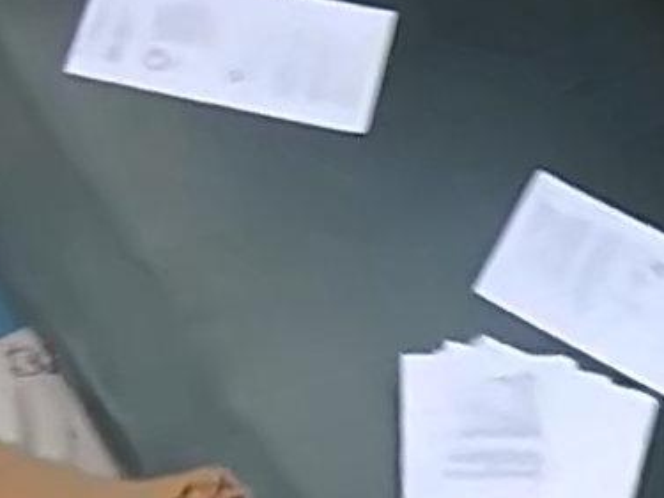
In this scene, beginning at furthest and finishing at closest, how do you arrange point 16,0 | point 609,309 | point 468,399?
point 16,0
point 609,309
point 468,399

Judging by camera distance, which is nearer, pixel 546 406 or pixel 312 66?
pixel 546 406

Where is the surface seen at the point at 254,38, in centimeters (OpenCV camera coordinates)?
(-3.1, -8.3, 41.6)

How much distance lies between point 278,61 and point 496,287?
0.401 feet

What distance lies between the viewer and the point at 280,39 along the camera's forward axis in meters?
0.414

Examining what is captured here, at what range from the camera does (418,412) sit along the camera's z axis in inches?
13.59

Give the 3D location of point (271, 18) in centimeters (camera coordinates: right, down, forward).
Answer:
(-2.4, -9.1, 41.7)

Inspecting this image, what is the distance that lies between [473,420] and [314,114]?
135 mm

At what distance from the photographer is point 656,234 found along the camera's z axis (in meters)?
0.391

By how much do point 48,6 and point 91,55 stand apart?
3.1 cm

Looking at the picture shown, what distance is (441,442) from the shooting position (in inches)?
13.46

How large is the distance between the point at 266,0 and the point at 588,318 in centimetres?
17.6

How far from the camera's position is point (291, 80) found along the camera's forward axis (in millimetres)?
409

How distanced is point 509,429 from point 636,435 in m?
0.043

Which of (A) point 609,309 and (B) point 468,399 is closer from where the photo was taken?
(B) point 468,399

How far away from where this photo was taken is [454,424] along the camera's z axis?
13.56 inches

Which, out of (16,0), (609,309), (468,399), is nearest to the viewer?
(468,399)

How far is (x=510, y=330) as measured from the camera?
1.263ft

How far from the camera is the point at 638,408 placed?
0.350m

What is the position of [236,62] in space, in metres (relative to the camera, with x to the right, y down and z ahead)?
(-0.038, -0.073, 0.414)

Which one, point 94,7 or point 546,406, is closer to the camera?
point 546,406

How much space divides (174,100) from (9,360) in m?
0.201

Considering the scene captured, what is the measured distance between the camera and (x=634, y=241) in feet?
1.280
